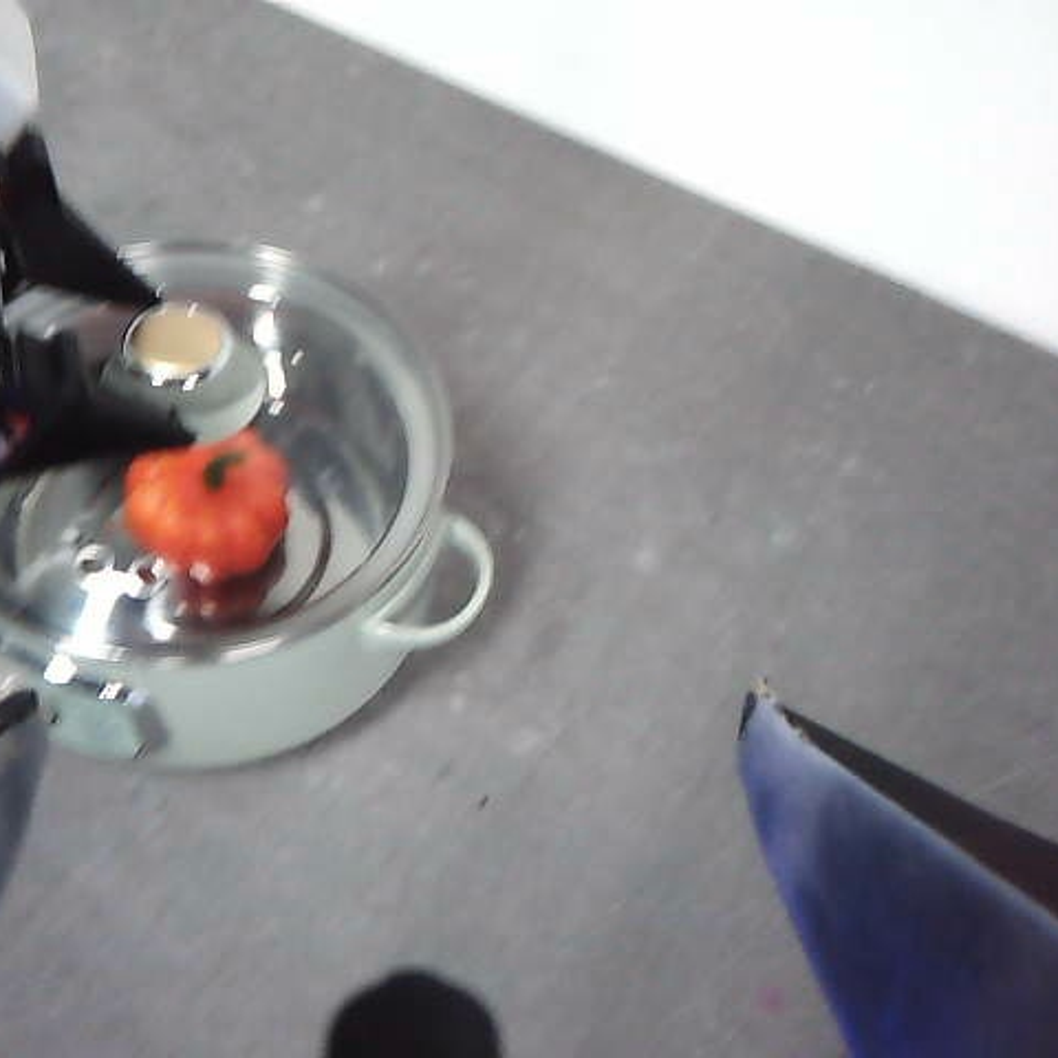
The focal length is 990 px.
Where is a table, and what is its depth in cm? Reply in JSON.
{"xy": [668, 660], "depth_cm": 56.0}
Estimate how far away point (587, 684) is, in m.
0.548
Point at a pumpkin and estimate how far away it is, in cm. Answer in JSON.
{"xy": [208, 503], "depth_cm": 46.8}
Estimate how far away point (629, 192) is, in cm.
78.1
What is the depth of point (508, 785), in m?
0.513
